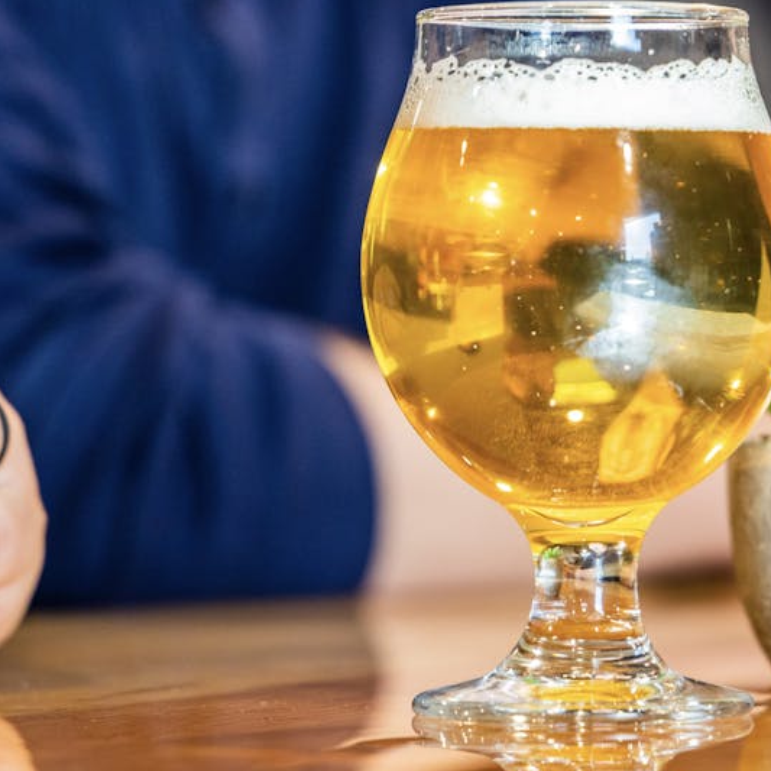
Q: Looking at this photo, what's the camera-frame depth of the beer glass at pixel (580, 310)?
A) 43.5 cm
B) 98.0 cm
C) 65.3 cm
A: C
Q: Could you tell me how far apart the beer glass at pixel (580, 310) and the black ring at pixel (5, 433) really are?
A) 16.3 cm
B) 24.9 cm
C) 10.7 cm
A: A
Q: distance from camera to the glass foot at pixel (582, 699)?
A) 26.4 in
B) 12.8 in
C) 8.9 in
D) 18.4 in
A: A
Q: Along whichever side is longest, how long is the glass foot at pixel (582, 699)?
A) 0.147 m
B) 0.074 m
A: B
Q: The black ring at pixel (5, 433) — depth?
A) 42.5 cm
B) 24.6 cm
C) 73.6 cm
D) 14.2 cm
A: C
